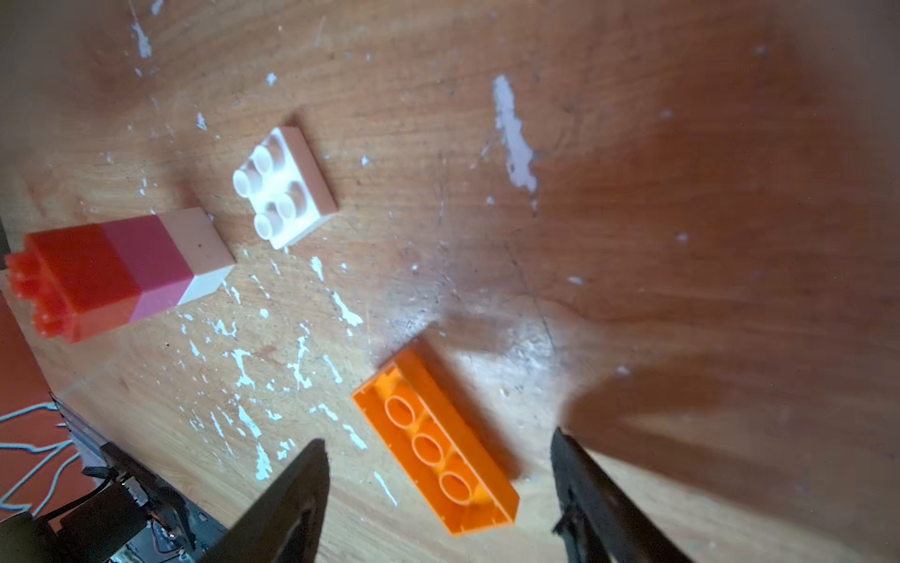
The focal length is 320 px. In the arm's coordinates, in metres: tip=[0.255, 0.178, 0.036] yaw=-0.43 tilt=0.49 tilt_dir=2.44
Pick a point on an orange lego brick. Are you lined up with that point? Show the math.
Orange lego brick: at (464, 485)
Spot straight below the gripper: (472, 403)
Offset right in the image ≈ 0.002 m
Offset up in the image ≈ -0.028 m
Image right, in the arm's axes = (cos(yaw), sin(yaw)) = (cos(-0.43), sin(-0.43)) = (0.909, -0.417)
Image up, in the arm's axes = (-sin(yaw), cos(yaw)) = (0.417, 0.909)
Move = offset right * image right + offset up * image up = 0.002 * (0.909, -0.417) + (-0.028) * (0.417, 0.909) = (-0.010, -0.026) m
Target = tip + move = (0.255, 0.178) + (-0.010, -0.026) = (0.245, 0.152) m
Distance to move = sqrt((-0.010)^2 + (-0.026)^2) = 0.028 m
Lined up (within 0.02 m)? 0.028 >= 0.02, so no
